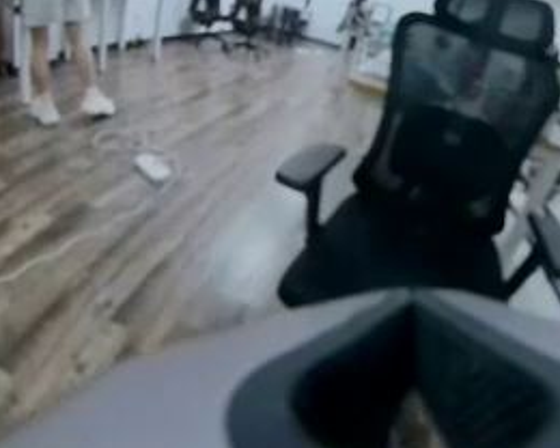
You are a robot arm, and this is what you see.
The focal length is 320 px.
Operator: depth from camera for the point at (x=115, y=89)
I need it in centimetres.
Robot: 247.3 centimeters.
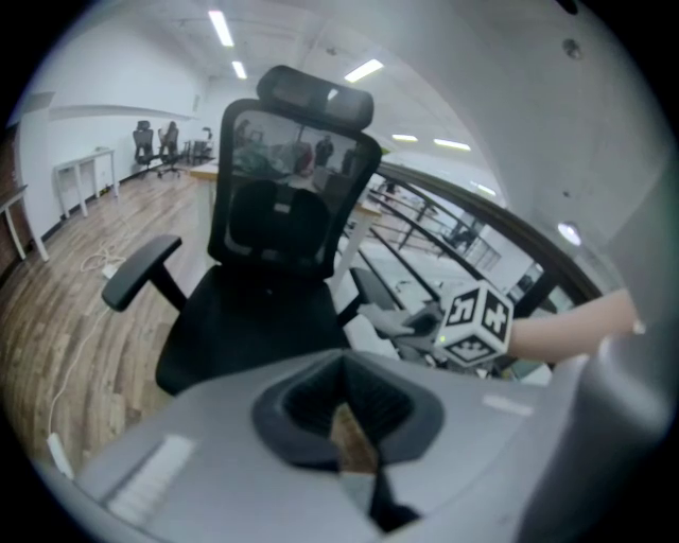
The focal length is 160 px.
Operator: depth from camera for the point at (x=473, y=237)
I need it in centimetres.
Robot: 359.8 centimeters.
